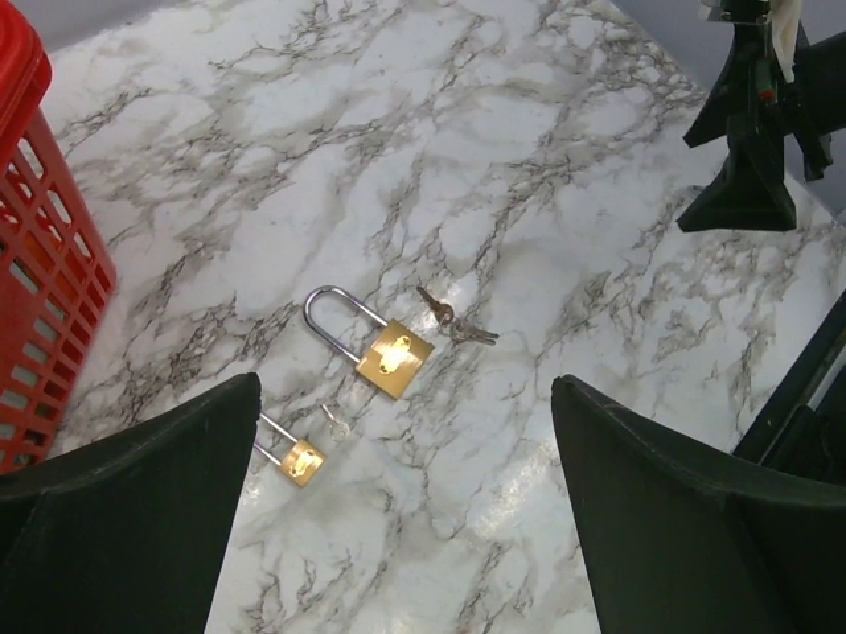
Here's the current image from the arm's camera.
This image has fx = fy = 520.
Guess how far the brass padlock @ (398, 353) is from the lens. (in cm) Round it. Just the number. 44
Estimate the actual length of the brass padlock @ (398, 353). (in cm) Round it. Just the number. 12
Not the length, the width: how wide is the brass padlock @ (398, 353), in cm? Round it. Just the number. 5
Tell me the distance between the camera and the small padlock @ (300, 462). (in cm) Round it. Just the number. 41
